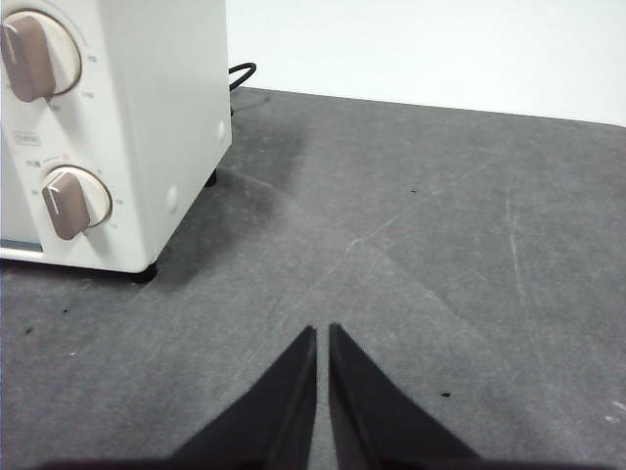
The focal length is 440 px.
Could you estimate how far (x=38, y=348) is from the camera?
252 millimetres

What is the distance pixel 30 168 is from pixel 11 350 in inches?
4.07

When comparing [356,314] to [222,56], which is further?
[222,56]

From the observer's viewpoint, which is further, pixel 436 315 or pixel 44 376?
pixel 436 315

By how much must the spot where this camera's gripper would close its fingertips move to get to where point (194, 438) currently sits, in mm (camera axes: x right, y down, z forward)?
(-21, 3, -52)

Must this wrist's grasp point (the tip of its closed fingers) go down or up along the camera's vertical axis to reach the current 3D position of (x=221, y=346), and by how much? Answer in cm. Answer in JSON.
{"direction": "down", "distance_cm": 3.8}

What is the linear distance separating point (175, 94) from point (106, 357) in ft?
0.532

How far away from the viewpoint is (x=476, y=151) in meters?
0.539

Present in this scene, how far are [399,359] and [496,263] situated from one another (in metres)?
0.137

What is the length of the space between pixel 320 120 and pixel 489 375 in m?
0.415

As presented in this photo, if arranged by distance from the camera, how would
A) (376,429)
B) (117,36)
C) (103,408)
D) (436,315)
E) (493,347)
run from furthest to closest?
(436,315)
(493,347)
(103,408)
(117,36)
(376,429)

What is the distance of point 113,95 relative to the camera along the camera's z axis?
0.689 ft

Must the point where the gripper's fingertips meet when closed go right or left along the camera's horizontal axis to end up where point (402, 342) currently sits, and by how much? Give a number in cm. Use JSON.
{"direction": "right", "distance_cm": 5.0}

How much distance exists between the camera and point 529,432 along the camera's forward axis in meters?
0.231

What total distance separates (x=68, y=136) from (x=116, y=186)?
0.033 meters

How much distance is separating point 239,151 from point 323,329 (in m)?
0.277

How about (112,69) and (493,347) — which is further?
(493,347)

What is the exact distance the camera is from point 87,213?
0.797 ft

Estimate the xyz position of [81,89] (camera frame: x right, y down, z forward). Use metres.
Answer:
(-0.112, -0.067, 0.207)

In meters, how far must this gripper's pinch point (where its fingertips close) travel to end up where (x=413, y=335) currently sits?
0.172

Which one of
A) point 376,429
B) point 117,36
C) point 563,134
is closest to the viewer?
point 376,429

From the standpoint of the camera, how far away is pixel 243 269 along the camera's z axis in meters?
0.323

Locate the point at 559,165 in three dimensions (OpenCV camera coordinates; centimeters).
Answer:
(28.0, -7.9, 52.0)

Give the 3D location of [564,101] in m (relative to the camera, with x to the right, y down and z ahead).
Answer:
(0.349, -0.189, 0.635)

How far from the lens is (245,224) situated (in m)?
0.371

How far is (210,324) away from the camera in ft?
0.908

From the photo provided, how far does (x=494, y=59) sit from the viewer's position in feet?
2.025
